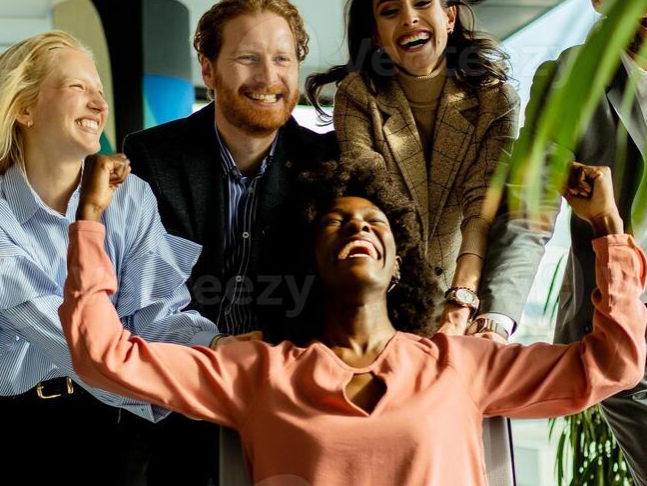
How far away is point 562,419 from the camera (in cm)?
383

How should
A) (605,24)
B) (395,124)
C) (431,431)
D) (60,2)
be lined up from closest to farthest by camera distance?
(605,24) → (431,431) → (395,124) → (60,2)

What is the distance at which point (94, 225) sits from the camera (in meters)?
2.03

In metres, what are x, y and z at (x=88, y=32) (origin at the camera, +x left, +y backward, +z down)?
(1.31, -6.71, -1.16)

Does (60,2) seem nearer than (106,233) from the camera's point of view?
No

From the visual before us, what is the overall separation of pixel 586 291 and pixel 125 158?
0.99 m

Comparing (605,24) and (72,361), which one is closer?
(605,24)

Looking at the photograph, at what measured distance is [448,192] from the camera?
7.97 feet

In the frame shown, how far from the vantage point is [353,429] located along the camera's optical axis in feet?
6.46

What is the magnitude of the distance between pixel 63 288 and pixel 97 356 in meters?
0.32

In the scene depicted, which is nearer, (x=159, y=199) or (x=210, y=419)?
(x=210, y=419)

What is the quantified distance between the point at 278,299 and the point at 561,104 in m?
1.59

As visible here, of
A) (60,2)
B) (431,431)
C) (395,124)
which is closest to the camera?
(431,431)

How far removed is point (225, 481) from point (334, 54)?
242 inches

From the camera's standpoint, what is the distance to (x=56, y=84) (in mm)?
2338

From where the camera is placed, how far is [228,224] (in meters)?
2.46

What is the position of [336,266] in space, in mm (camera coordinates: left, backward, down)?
(-24, -2095, 42)

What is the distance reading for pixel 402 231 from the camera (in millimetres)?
2285

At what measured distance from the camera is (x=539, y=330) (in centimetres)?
558

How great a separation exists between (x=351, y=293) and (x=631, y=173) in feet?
2.34

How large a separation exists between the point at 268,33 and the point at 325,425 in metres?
0.85

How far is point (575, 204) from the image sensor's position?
6.94 ft

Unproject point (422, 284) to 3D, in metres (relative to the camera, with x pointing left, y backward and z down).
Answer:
(-0.20, -2.33, 0.08)
